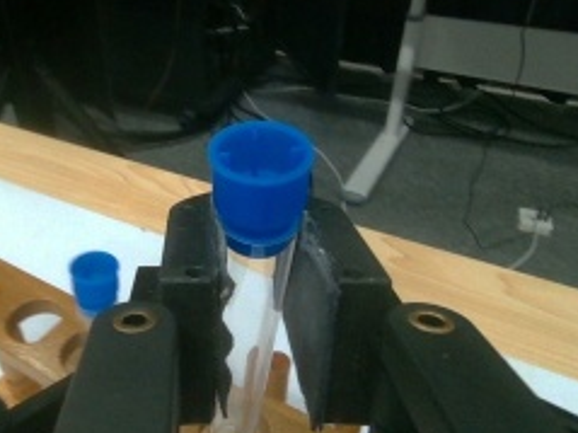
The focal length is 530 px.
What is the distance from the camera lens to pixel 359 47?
6.951ft

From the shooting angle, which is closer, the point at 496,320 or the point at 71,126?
the point at 496,320

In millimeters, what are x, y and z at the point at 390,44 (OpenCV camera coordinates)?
(375, -655, 2084)

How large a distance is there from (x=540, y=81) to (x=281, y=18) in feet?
2.99

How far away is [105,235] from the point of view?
362mm

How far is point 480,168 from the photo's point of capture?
1.64 m

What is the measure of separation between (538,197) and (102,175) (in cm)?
137.2

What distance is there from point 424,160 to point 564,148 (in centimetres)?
44.2

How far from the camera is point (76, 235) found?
14.16 inches

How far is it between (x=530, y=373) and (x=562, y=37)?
135.2 cm

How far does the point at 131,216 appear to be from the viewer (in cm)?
41.4

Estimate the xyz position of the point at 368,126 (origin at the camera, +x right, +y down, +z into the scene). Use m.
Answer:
(0.257, -0.300, 1.827)

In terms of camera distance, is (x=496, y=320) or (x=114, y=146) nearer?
(x=496, y=320)

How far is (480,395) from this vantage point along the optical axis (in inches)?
2.38

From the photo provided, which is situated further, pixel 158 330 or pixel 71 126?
pixel 71 126

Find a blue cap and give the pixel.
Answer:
[262, 180]

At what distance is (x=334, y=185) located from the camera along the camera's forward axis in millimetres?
1551

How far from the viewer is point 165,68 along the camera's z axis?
4.979 ft
